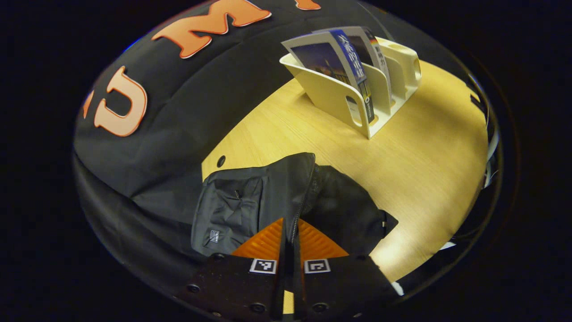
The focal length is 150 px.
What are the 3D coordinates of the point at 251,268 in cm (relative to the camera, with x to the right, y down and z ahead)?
(-1.8, 6.4, 5.6)

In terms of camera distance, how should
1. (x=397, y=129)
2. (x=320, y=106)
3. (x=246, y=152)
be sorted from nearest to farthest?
(x=397, y=129) → (x=320, y=106) → (x=246, y=152)

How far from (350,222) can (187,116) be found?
64.6 cm

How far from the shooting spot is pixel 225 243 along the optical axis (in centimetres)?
25.6

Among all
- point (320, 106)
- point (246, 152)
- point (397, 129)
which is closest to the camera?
point (397, 129)

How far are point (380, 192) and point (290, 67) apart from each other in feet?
1.197

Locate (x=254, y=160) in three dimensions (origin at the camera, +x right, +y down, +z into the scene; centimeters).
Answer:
(-9.4, -1.1, 43.6)

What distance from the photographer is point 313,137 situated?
0.358m

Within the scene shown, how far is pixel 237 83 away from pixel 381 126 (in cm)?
53.1

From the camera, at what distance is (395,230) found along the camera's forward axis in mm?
167

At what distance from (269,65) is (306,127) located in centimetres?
38.0

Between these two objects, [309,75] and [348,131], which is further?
[348,131]

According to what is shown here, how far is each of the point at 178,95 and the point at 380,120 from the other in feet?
2.142

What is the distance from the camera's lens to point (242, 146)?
515 millimetres

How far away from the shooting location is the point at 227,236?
26.6cm

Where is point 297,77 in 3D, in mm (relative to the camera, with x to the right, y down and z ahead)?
(34, -252, 305)

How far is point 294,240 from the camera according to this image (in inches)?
3.76

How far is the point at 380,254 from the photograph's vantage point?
158 mm

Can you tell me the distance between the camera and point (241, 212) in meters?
0.291

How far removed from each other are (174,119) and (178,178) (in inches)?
15.39

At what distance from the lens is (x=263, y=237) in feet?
0.322

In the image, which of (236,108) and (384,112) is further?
(236,108)

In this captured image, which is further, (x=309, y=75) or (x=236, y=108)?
(x=236, y=108)
